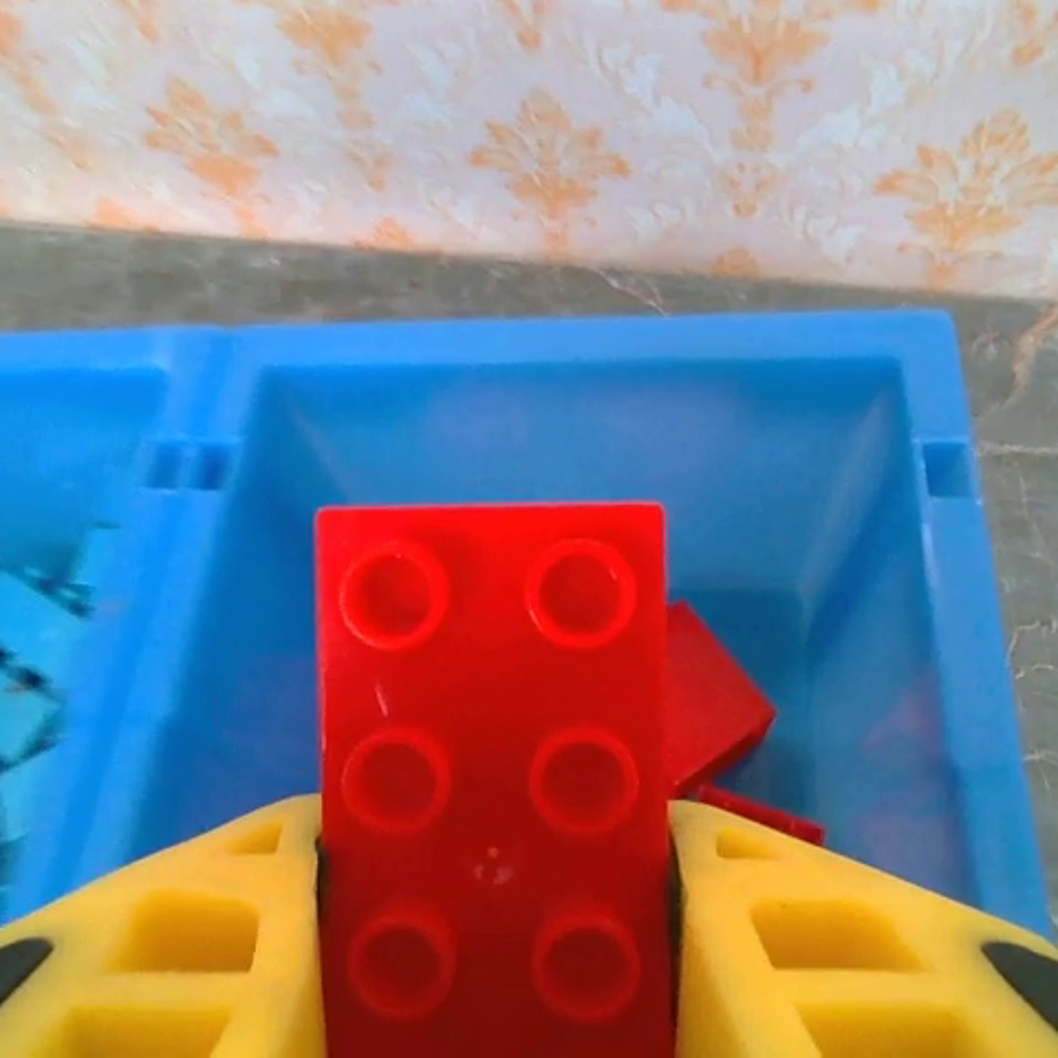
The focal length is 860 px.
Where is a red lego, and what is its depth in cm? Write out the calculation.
Location: (490, 638)
Edge pixels: (322, 784), (666, 780)
Span in the image = sqrt((666 - 322)^2 + (784 - 780)^2) = 344 px
True span ≈ 3.1 cm
Distance from the camera = focal length * true span / span in the image = 860 * 3.1 / 344 = 7.8 cm
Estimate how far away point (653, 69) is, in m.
0.272
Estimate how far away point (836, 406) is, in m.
0.178
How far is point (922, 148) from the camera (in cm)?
27.2
